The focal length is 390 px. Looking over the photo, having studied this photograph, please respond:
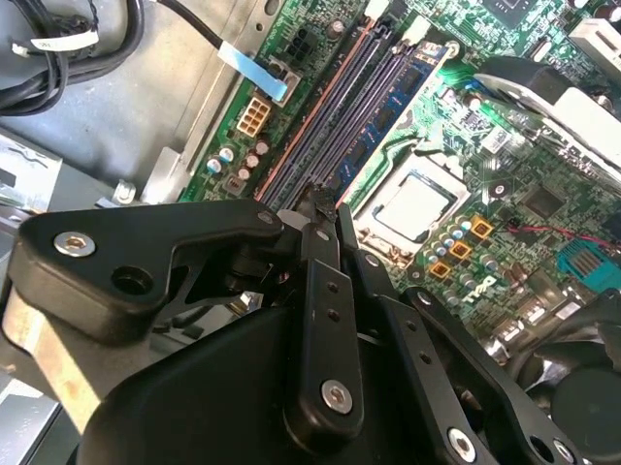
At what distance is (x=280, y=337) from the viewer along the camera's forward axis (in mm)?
80

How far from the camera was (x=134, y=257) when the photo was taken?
7.3 cm

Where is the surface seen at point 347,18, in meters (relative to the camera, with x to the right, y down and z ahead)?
(0.018, -0.100, 0.179)

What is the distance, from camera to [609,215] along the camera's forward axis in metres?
0.236

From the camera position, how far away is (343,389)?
65mm

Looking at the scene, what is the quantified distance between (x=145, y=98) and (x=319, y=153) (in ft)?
0.344

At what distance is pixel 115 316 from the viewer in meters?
0.063

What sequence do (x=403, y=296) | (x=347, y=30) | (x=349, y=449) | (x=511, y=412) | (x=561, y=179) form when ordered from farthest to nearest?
(x=561, y=179) > (x=347, y=30) > (x=403, y=296) > (x=511, y=412) > (x=349, y=449)

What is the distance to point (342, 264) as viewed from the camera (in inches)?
4.95

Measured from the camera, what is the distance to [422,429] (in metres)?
0.066

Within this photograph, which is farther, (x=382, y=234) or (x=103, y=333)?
(x=382, y=234)

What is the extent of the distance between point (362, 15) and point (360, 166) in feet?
0.220

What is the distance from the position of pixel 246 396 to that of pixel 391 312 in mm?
45

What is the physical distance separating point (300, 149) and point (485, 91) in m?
0.094

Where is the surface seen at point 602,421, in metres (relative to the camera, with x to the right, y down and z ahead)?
(0.135, 0.088, 0.176)

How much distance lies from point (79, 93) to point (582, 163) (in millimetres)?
257

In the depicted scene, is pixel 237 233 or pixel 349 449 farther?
pixel 237 233

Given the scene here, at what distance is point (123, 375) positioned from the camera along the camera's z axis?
6.3 centimetres

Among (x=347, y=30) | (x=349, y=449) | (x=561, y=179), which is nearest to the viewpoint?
(x=349, y=449)

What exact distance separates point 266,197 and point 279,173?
1.7 cm

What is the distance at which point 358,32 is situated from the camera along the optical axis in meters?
0.176

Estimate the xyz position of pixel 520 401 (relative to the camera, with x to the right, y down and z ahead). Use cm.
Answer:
(4.9, 3.9, 8.8)
